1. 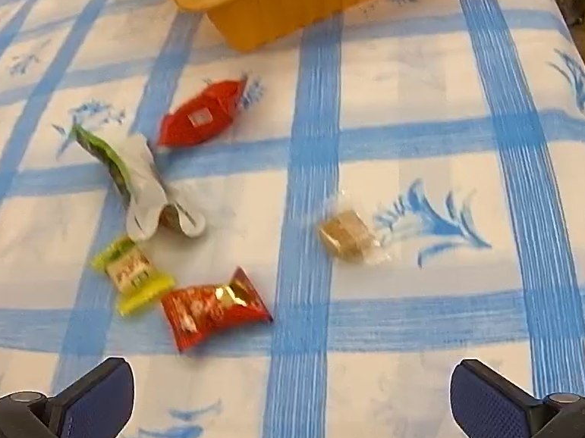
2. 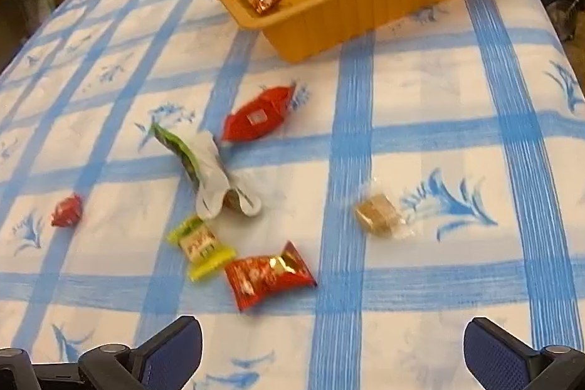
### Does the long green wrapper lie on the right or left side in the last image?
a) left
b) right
a

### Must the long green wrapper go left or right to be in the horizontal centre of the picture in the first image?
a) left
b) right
b

